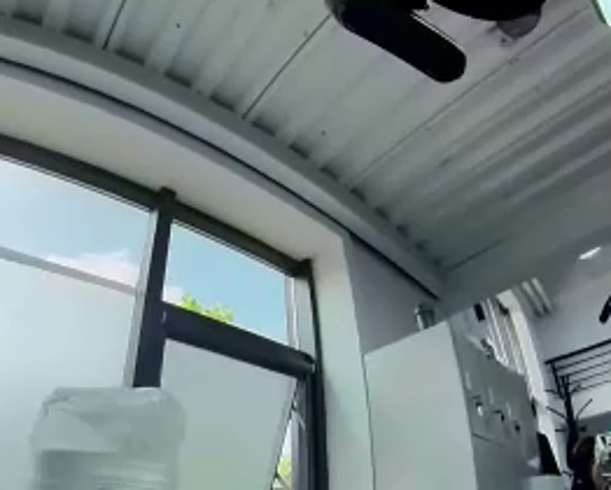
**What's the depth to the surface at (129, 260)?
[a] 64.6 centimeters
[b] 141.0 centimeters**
b

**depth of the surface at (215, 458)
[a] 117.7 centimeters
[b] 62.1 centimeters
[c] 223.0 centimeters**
a

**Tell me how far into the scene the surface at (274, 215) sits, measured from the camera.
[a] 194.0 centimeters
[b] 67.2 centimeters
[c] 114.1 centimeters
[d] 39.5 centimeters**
a

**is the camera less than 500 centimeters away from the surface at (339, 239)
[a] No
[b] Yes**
b

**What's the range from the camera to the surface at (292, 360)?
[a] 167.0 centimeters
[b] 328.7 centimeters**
a

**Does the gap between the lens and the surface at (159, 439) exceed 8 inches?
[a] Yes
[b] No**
a

